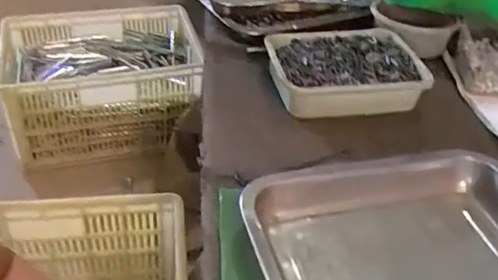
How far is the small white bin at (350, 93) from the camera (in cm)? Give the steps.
Endpoints: (272, 79), (430, 70)
Physical size ≈ 19.2 cm
Apparent size = √((430 - 272)² + (79 - 70)²) = 158 px
Focal length ≈ 530 px
Depth = focal length · physical size / apparent size = 530 · 19.2 / 158 = 64.4 cm
